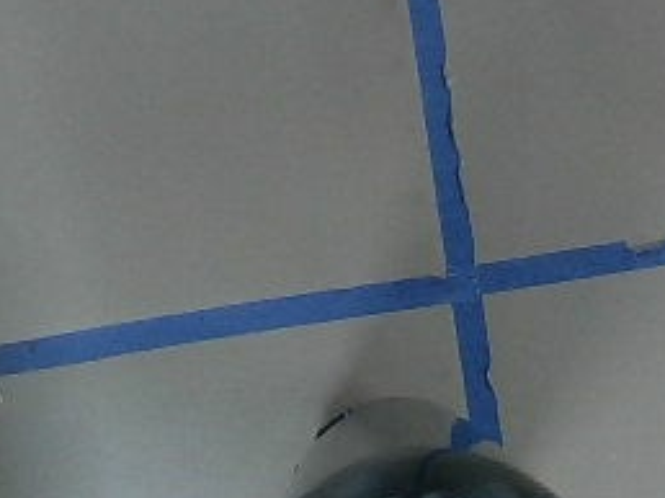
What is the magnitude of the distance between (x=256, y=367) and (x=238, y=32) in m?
0.11

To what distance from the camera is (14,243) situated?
1.273 feet

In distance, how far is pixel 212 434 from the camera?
1.269 ft

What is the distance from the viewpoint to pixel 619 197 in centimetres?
38.6

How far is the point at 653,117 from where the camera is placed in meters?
0.39

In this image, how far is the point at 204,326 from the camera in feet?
1.27

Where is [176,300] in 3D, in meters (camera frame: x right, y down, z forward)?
(-0.050, 0.017, 0.387)

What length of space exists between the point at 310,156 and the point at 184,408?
91 mm

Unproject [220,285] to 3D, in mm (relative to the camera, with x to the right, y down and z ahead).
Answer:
(-36, 12, 387)

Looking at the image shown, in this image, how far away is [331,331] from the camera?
387mm

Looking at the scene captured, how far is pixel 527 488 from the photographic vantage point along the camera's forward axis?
218 millimetres

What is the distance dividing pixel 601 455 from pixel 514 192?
91 mm

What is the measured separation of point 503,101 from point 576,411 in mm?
104

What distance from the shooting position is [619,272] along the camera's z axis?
0.39 metres

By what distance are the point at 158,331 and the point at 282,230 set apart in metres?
0.05

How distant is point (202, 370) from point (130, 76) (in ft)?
0.32

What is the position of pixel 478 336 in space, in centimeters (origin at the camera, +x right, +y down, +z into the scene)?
(4.8, 2.9, 38.6)

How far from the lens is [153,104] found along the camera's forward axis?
0.39 m
